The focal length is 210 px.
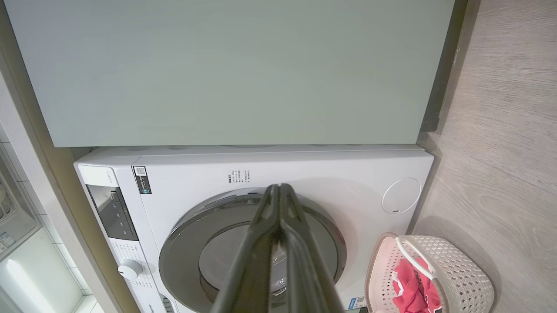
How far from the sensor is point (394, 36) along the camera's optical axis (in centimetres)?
41.3

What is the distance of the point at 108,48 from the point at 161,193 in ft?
0.96

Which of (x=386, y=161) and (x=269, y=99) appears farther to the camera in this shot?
(x=386, y=161)

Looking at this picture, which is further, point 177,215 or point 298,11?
point 177,215

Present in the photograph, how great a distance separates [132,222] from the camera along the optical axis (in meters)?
0.51

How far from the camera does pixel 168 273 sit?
1.732 ft

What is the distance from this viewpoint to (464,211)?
490 mm

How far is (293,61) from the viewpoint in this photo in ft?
1.34

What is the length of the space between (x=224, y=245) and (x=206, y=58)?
43.5cm

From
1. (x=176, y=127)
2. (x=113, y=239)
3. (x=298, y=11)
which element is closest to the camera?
(x=298, y=11)

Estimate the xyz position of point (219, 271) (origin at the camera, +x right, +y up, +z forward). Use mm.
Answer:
(-169, -281, 611)

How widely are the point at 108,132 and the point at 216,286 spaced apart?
504 millimetres

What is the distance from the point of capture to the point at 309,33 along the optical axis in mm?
393

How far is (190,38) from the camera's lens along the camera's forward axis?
1.215 ft

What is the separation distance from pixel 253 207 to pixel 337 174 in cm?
21.5

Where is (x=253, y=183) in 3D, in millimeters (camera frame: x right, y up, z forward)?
(-57, -21, 494)

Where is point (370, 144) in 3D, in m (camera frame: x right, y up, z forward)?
(0.233, 0.075, 0.537)

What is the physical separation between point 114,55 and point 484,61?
0.73 metres

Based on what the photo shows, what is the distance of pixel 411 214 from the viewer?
614 millimetres

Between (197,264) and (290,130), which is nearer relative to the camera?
(290,130)

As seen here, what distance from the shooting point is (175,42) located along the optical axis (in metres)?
0.37

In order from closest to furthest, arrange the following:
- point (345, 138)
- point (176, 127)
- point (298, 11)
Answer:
point (298, 11), point (176, 127), point (345, 138)

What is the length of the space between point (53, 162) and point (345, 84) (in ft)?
2.10
